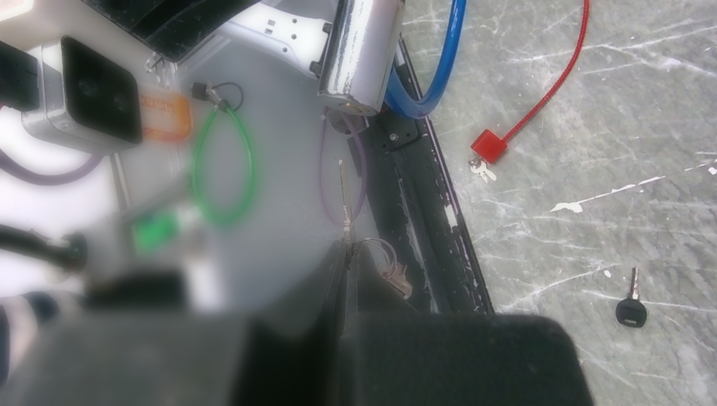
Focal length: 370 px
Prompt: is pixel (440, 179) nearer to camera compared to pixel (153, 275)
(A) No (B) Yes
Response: (B) Yes

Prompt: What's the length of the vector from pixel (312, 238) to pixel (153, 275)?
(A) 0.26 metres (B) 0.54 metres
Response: (B) 0.54 metres

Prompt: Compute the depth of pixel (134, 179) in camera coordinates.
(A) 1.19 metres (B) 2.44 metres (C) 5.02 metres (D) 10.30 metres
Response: (B) 2.44 metres

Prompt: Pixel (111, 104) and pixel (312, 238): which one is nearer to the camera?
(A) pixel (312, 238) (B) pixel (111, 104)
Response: (B) pixel (111, 104)

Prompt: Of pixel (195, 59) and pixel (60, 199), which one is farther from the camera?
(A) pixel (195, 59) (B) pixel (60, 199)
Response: (B) pixel (60, 199)

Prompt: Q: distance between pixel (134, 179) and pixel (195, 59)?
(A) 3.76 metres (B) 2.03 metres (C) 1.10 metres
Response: (B) 2.03 metres

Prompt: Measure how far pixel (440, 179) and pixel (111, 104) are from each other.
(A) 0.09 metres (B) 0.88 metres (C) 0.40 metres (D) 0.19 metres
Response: (C) 0.40 metres

